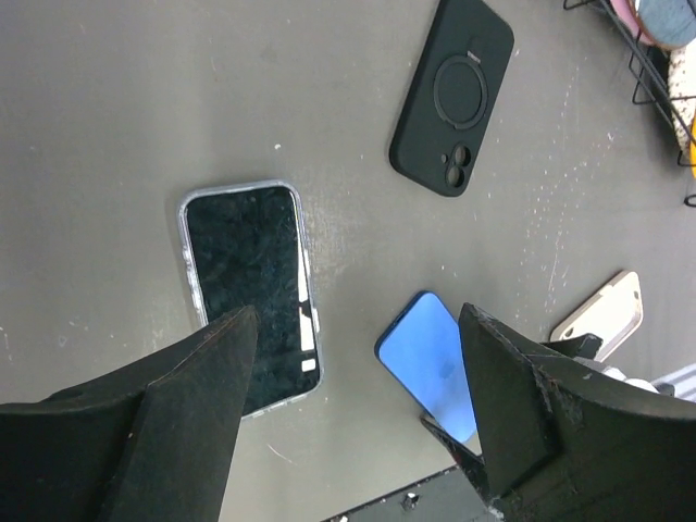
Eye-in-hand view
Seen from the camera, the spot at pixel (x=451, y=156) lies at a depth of 0.33 m.
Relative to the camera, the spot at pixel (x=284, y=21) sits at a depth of 0.27 m.
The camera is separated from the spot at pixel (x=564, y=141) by 0.41 m.
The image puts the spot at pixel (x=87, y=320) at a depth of 0.23 m.
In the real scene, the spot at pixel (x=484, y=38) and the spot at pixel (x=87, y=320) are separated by 0.34 m, point to point.
